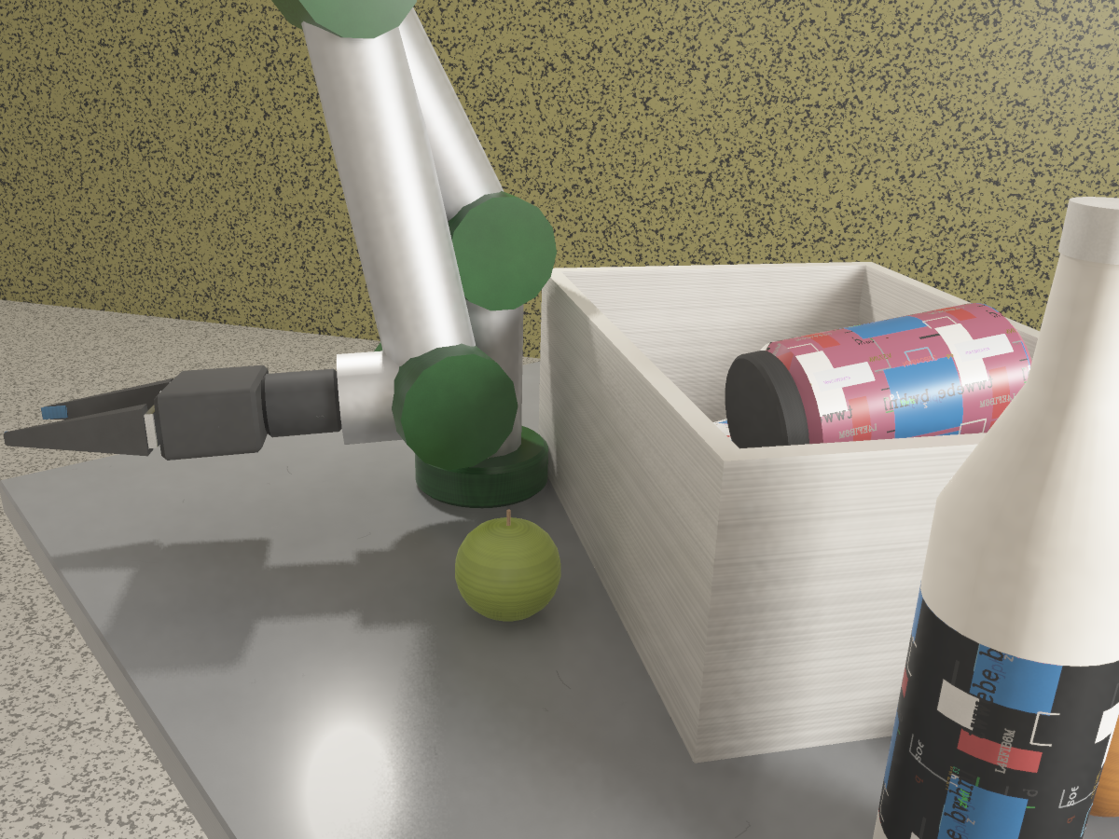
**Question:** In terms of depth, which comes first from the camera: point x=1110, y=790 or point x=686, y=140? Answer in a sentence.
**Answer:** I'd say point x=1110, y=790.

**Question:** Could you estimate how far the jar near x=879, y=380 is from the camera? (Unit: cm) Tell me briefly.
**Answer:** 51.2 cm, roughly.

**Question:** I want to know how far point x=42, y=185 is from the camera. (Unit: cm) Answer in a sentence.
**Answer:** The depth is 368.5 cm.

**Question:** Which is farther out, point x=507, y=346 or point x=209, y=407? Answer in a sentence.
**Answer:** Point x=507, y=346 is farther.

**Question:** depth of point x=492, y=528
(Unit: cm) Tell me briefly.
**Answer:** Depth: 60.5 cm.

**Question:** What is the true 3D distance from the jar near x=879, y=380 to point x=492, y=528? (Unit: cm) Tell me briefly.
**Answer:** Looks like 24.6 cm.

